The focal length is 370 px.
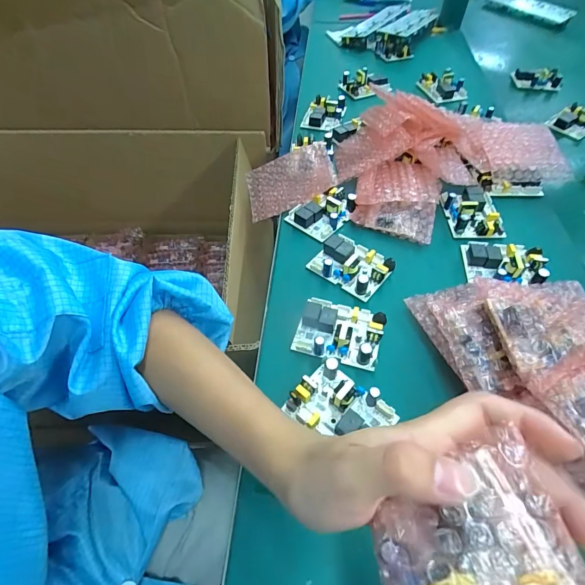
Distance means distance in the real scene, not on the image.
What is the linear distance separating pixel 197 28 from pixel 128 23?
94mm

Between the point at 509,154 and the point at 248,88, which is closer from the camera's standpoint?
the point at 509,154

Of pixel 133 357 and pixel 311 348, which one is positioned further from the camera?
pixel 311 348

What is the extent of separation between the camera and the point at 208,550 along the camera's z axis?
0.374 meters

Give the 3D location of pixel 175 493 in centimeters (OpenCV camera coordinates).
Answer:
(-11.5, 19.8, 36.3)

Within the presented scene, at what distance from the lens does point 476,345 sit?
29.9 centimetres

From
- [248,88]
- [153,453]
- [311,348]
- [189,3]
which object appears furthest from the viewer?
[248,88]

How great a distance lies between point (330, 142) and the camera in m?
0.564

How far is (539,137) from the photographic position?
1.663 feet

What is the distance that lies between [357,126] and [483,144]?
0.601 feet

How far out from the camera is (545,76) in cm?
70.3

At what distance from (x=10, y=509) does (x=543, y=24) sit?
4.454 ft

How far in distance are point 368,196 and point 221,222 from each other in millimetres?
392

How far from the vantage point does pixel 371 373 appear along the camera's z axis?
0.342 m

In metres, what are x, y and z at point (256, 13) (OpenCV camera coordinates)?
(-0.051, -0.394, 0.521)

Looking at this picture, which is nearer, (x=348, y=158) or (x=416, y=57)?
(x=348, y=158)

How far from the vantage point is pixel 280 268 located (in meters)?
0.436

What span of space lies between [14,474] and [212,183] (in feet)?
1.776

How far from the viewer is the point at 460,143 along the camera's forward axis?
0.524 metres

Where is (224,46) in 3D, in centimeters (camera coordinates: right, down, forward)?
(-10.3, -37.2, 55.8)

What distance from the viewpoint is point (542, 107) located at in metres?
0.730

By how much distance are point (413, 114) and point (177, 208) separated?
465mm

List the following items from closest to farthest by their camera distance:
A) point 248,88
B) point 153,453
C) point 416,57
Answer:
point 153,453 → point 248,88 → point 416,57
